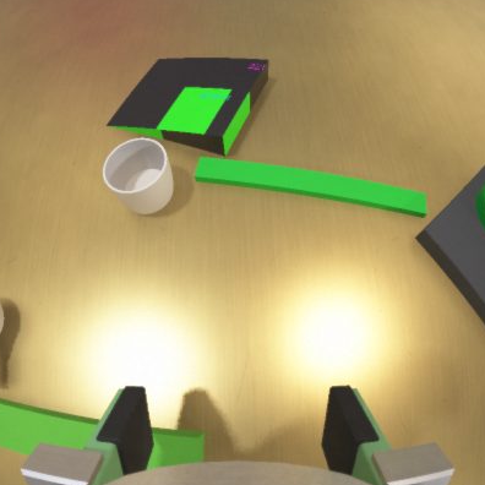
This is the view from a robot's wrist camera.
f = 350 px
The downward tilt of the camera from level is 68°.
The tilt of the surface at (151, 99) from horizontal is 12°.
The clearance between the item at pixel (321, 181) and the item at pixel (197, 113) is 0.5 cm.
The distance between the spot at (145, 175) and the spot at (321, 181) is 9.5 cm.
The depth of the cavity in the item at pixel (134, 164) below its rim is 2.4 cm.
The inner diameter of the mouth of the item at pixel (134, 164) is 3.0 cm.
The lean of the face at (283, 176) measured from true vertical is 90°.
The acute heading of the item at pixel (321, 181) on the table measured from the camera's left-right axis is 9°.
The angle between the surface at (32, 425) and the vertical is 90°.
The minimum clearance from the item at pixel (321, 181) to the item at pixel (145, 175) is 1.1 cm.
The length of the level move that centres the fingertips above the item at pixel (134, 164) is 12.2 cm.
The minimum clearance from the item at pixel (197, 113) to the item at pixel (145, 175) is 2.0 cm.
